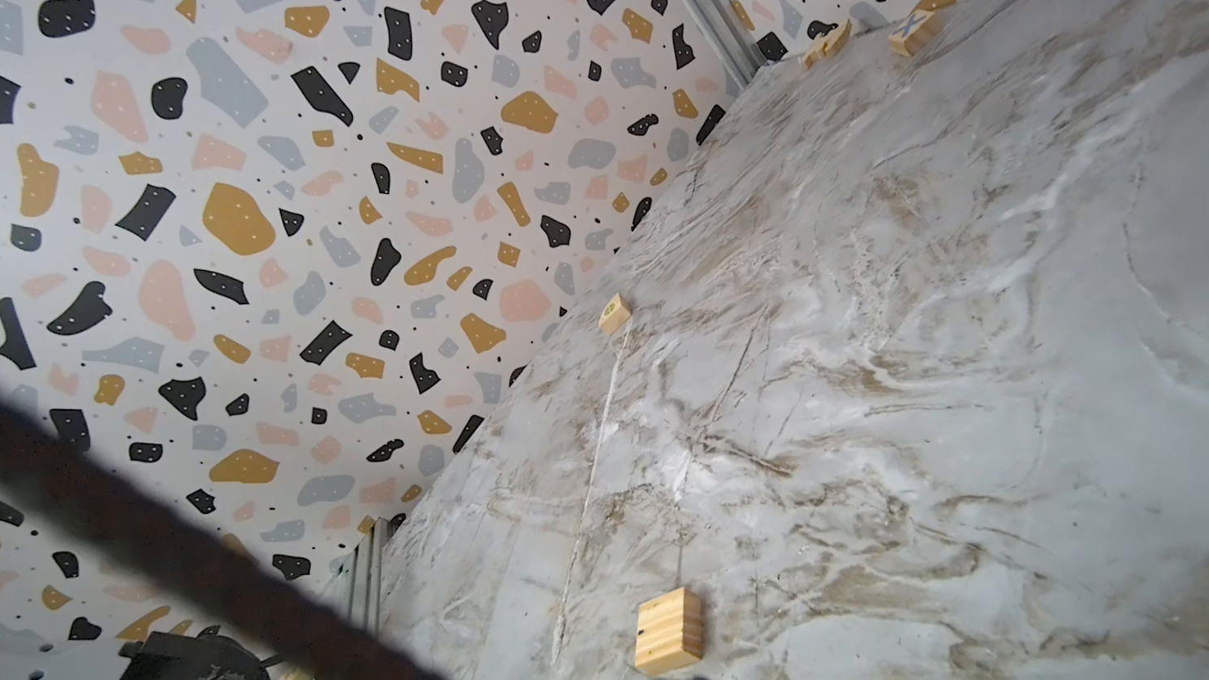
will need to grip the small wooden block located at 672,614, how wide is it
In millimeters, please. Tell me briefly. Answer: Just about 33mm.
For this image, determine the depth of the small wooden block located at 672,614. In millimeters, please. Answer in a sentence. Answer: I'd estimate 265mm.
